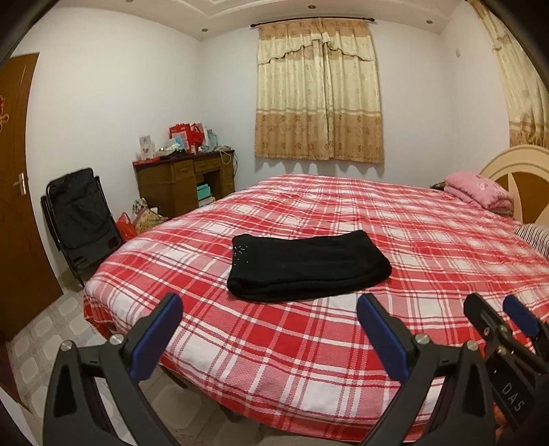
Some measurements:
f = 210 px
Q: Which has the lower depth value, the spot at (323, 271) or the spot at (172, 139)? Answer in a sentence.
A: The spot at (323, 271) is nearer.
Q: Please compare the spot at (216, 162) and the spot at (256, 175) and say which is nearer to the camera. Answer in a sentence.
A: The nearer one is the spot at (216, 162).
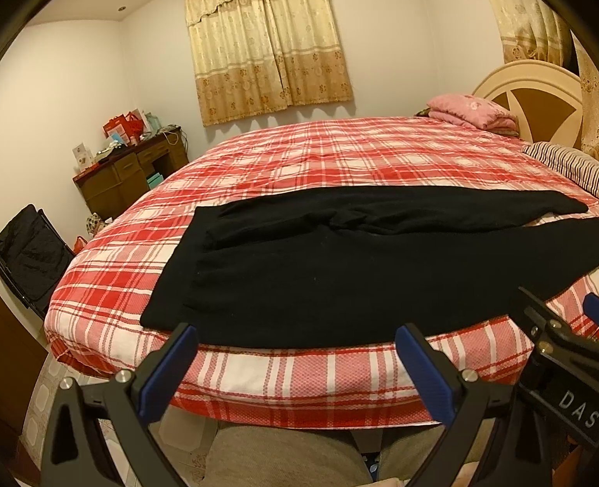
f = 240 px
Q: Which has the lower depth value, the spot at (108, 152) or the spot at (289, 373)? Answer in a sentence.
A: The spot at (289, 373) is nearer.
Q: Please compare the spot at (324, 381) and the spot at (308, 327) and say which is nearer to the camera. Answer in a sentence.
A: The nearer one is the spot at (324, 381).
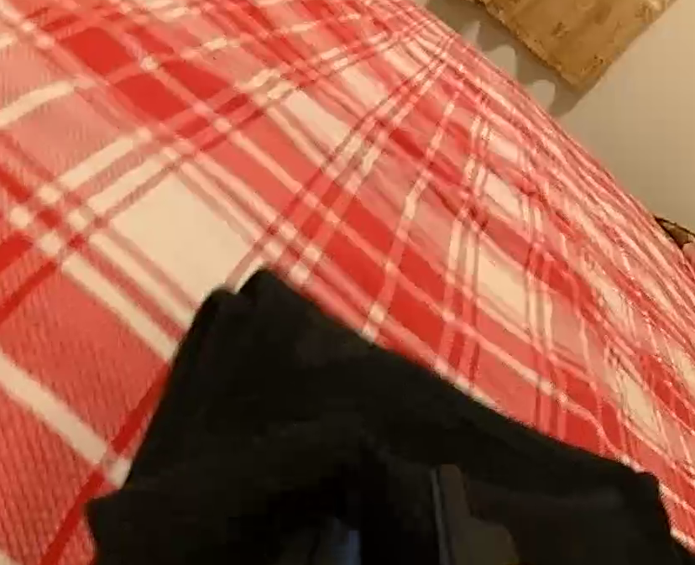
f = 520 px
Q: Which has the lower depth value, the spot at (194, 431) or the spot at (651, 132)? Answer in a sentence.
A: The spot at (194, 431) is nearer.
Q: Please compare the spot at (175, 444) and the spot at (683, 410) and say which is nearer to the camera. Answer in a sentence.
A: The nearer one is the spot at (175, 444).
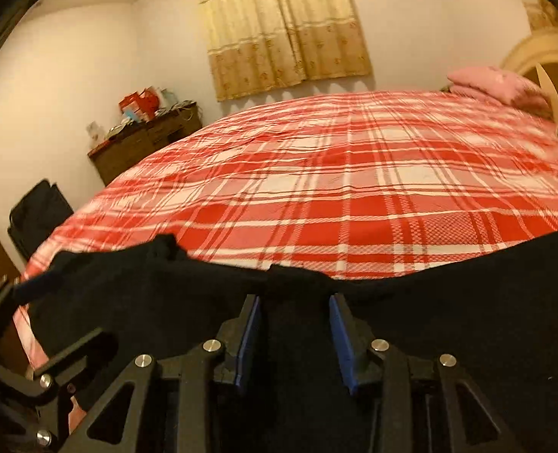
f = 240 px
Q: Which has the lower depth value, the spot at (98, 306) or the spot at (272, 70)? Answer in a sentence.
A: The spot at (98, 306) is nearer.
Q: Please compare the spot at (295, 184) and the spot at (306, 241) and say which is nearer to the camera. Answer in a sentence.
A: The nearer one is the spot at (306, 241).
